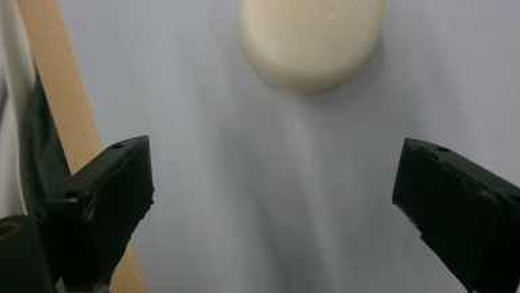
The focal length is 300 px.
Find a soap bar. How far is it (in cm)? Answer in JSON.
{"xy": [311, 26], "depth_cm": 12.5}
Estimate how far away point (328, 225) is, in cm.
16.7
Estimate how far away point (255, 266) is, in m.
0.169
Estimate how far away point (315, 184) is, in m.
0.166
